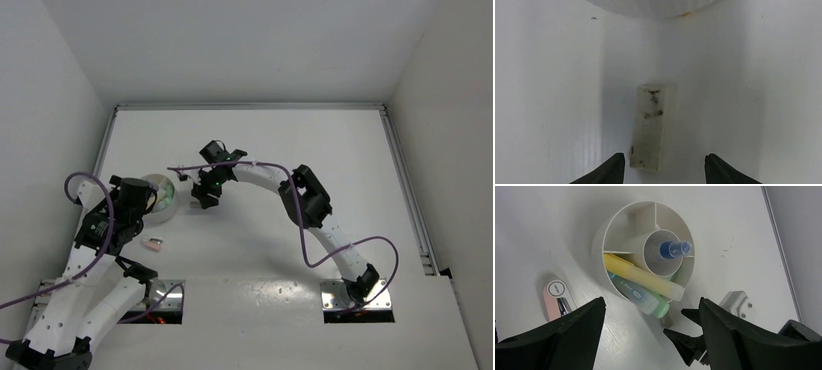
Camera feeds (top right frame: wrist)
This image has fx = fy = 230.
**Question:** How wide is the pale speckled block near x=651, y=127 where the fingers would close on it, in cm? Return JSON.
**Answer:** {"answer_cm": 1.9}

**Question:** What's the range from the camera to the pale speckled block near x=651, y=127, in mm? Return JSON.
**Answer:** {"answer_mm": 146}

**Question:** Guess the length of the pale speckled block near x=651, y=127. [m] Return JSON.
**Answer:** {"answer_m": 0.054}

